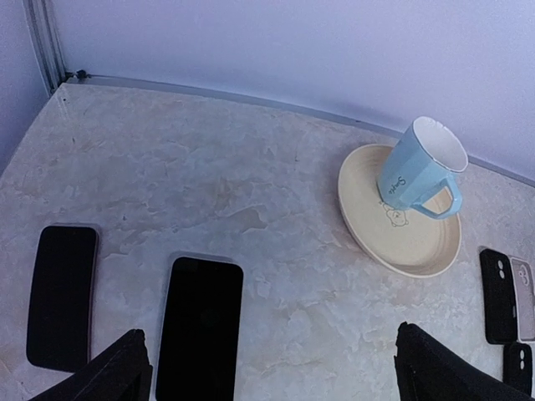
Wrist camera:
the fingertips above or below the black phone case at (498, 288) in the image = below
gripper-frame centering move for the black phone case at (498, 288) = 35.6 centimeters to the right / 18.7 centimeters down
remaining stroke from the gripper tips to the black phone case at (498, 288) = 18.7 centimeters
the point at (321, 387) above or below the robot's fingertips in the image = below
